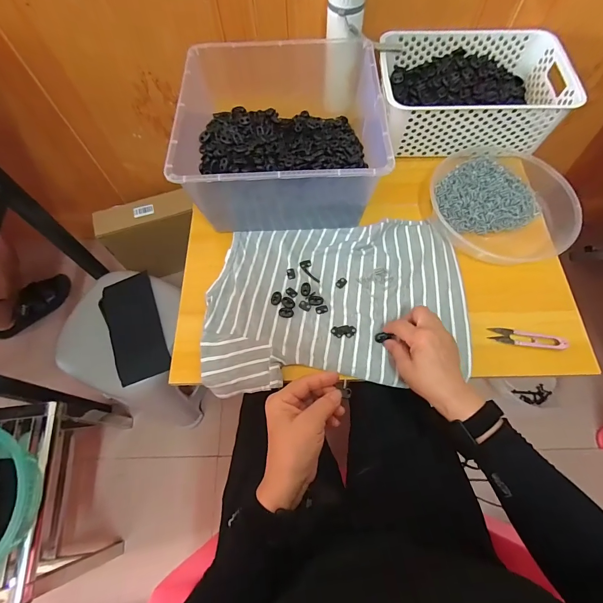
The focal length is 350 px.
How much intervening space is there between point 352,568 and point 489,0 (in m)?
0.847

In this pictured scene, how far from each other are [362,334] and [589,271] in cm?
99.9

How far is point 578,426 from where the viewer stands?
0.920m

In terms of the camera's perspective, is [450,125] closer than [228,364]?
No

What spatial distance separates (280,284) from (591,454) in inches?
37.75

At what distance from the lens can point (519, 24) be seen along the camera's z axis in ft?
2.082

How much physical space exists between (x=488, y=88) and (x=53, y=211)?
1.181 metres

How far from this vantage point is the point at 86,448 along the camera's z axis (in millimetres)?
909

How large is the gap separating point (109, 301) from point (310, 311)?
48.7cm

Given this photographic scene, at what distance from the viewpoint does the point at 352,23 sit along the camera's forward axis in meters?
0.560

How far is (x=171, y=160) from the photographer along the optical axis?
1.530ft

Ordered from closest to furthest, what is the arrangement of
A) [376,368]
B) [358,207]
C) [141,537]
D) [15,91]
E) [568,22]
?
[376,368] → [358,207] → [568,22] → [15,91] → [141,537]

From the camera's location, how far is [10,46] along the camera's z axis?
647 mm

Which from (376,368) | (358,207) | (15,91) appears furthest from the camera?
(15,91)

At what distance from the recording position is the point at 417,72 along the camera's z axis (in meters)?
0.664

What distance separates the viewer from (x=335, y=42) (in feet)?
1.965

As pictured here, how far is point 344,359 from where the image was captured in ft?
1.610

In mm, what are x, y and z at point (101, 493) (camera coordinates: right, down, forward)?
(-517, 498, 897)

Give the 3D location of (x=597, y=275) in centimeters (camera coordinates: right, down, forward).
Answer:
(90.2, -8.0, 105.8)

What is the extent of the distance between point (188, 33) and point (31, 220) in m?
0.516

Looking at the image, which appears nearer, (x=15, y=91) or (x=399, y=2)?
(x=399, y=2)

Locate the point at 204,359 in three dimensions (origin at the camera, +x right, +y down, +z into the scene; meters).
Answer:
(-0.138, 0.083, 0.495)

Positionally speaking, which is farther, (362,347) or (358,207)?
(358,207)
